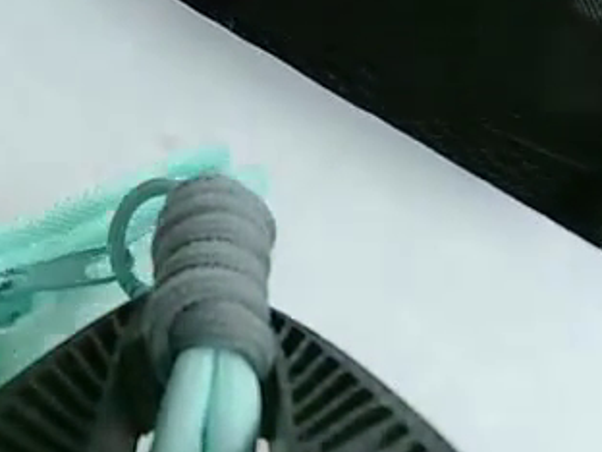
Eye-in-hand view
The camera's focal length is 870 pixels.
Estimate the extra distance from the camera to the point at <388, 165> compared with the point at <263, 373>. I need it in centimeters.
~42.5 cm
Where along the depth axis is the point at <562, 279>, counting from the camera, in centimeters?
~53.5 cm
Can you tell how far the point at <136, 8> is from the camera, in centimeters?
~54.6 cm
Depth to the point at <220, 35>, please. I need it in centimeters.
~55.9 cm
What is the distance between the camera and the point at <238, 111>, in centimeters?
~52.3 cm
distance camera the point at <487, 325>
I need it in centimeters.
~49.0 cm
